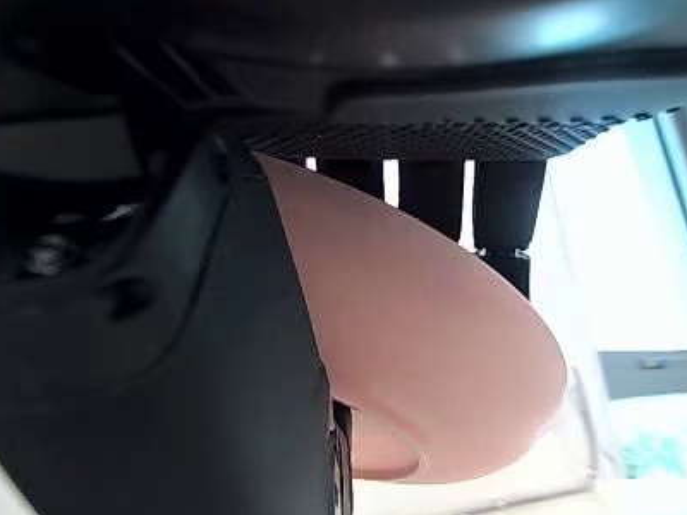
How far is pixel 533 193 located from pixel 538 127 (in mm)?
63

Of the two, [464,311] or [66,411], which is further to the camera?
[464,311]

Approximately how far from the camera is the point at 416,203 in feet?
0.436

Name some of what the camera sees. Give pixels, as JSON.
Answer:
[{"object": "plate", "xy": [419, 342]}]

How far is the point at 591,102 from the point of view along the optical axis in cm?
5.9

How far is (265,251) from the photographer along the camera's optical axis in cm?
6.7

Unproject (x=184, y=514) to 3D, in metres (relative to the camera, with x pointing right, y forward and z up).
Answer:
(-0.017, 0.064, -0.029)

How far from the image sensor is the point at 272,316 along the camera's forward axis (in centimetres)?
6.8

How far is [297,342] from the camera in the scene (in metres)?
0.074

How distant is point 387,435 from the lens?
105 mm

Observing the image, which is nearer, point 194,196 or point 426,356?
point 194,196

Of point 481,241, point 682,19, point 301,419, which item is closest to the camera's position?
point 682,19

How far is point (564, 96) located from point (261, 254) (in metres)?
0.041

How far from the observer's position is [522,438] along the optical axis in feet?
0.346

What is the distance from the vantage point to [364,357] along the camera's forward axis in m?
0.094

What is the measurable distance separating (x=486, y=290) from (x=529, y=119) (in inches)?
1.59

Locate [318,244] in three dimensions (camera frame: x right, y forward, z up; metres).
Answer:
(-0.004, 0.092, 0.002)
